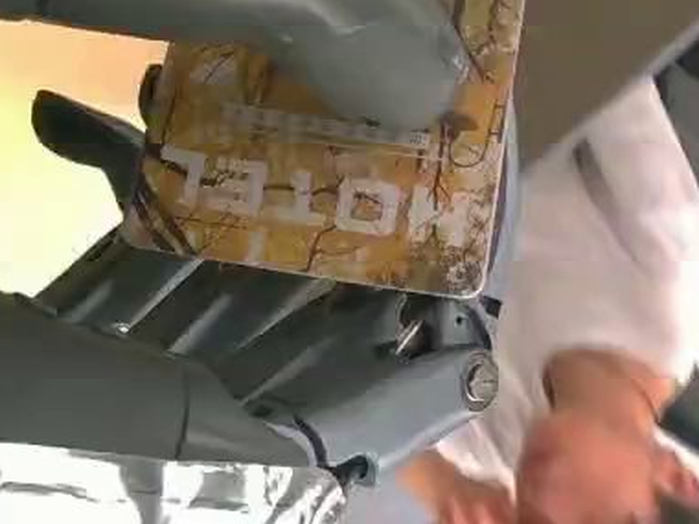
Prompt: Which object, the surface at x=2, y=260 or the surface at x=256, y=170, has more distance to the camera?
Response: surface at x=2, y=260

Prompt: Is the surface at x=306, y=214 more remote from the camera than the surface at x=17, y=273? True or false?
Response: False

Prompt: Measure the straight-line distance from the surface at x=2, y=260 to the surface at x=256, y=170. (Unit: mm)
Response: 542

